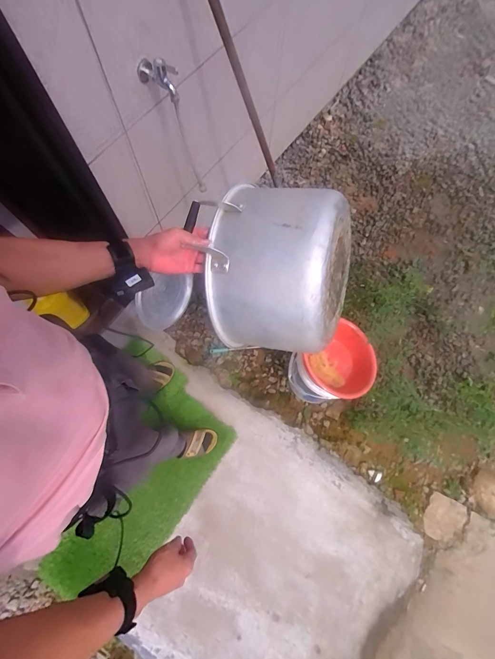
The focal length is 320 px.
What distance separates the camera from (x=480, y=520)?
136.6 cm

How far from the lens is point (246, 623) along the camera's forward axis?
117.4 cm

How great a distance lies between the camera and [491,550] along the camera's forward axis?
1.308m

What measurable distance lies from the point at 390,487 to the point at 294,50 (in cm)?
195.9

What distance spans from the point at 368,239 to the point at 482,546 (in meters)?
1.527

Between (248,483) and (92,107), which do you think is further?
(248,483)

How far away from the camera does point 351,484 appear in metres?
1.352

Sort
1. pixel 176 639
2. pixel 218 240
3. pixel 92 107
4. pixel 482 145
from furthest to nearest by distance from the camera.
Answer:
pixel 482 145 > pixel 176 639 > pixel 92 107 > pixel 218 240

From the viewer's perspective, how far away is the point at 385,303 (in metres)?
1.678

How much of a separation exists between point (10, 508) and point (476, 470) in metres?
1.781

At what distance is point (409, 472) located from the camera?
56.60 inches

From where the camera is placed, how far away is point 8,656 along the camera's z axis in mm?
318

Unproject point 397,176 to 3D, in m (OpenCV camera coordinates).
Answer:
(0.896, -0.919, 1.888)

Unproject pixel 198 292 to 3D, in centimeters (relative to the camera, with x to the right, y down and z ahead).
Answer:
(-23.8, -18.2, 154.0)

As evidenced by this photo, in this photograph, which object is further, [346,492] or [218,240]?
[346,492]

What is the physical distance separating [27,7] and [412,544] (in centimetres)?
194.3

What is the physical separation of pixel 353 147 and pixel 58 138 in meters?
1.792

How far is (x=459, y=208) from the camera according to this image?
6.066ft

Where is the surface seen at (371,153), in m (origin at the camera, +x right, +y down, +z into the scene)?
(0.751, -1.072, 1.916)

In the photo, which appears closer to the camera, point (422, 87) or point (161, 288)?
point (161, 288)

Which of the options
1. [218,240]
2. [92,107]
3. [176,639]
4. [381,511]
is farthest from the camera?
[381,511]

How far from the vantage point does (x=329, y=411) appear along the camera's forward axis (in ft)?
4.966

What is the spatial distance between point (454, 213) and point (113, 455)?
215.3cm
